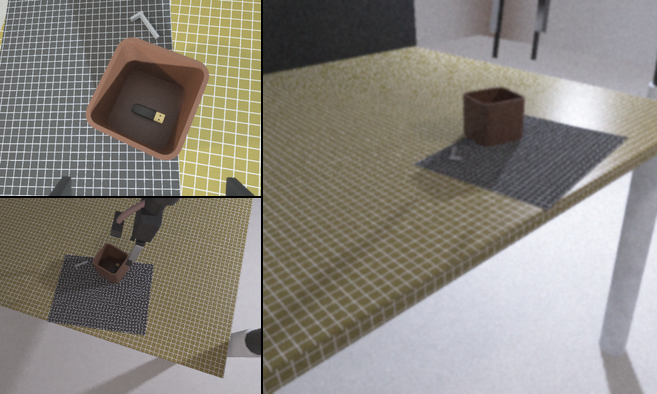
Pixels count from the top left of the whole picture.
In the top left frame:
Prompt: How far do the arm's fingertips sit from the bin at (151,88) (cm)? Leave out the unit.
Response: 16.3

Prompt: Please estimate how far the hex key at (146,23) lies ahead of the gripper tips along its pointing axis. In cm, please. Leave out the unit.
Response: 18.0

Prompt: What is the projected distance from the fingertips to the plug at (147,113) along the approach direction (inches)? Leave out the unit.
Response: 5.4

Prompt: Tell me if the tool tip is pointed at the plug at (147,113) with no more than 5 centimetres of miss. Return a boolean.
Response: True

